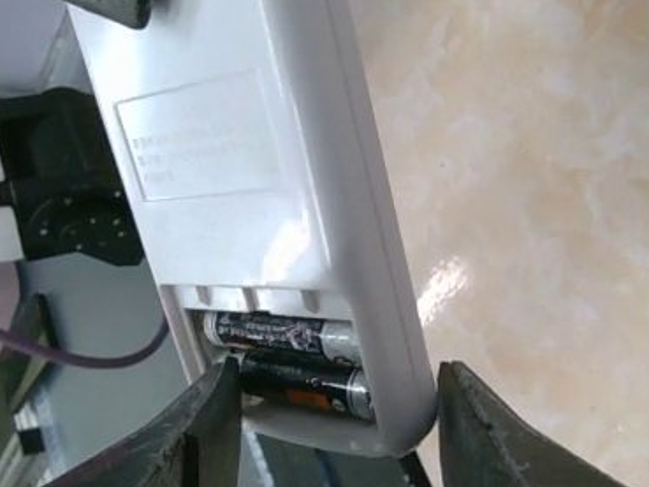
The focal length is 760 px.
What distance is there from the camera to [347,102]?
0.370ft

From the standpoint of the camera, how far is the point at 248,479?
0.507 metres

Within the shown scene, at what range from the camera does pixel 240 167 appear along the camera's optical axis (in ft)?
0.395

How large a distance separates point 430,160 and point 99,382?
44.7 centimetres

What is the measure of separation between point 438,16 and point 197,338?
26.2 cm

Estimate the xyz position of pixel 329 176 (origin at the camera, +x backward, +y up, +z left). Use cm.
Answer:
(-11.2, 1.0, -0.1)

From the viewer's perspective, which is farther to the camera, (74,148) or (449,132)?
(74,148)

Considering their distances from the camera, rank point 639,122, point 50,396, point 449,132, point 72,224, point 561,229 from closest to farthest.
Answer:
point 639,122 → point 561,229 → point 449,132 → point 72,224 → point 50,396

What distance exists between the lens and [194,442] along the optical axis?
0.334ft

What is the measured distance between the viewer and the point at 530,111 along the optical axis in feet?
1.067

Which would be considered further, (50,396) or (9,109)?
(50,396)

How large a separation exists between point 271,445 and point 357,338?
0.380 metres

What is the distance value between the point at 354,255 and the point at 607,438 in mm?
229

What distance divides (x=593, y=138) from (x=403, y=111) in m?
0.111

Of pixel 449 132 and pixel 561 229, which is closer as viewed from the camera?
pixel 561 229

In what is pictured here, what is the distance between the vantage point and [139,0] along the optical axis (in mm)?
114

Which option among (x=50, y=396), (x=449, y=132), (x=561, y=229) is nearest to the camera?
(x=561, y=229)

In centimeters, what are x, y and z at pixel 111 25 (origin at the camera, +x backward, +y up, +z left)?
(-12.8, 3.6, 3.5)

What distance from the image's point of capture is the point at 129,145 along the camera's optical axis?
136 millimetres

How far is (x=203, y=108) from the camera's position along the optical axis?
12.1cm

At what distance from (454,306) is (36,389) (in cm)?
61.8

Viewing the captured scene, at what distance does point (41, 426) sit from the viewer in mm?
824

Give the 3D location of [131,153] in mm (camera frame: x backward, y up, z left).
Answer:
(-138, 16, 34)
